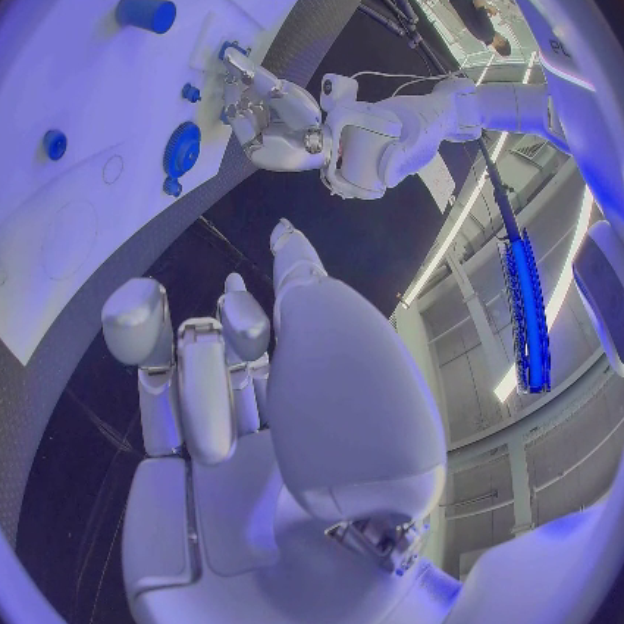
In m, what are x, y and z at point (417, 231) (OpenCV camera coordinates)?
(0.669, -0.401, 1.115)

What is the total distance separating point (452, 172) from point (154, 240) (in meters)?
1.565

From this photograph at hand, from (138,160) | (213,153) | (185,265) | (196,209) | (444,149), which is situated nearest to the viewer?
(138,160)

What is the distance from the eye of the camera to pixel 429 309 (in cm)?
293.7

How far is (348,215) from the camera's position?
1.038 meters

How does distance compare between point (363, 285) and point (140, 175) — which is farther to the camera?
point (363, 285)

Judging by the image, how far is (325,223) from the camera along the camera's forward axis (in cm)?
103.8

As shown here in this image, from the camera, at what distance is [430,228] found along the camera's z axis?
111.7cm

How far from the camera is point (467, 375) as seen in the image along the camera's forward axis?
7.255ft

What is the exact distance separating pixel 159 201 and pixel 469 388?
318.9cm

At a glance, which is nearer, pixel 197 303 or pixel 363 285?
pixel 197 303

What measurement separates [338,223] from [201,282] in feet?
2.432

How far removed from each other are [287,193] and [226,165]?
619 millimetres

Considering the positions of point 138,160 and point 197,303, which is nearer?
point 138,160

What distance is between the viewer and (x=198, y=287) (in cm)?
76.5

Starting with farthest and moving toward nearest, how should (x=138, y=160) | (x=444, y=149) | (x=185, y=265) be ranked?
(x=444, y=149) → (x=185, y=265) → (x=138, y=160)

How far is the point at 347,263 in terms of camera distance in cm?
113.0

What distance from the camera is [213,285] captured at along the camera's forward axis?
81.3 centimetres

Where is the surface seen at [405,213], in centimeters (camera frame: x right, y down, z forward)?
(57.2, -46.9, 107.0)

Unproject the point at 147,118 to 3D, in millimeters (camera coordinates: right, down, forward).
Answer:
(-145, -142, 105)

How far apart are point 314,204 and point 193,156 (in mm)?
868

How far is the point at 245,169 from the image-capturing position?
1.704 ft

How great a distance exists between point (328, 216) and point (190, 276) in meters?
0.735
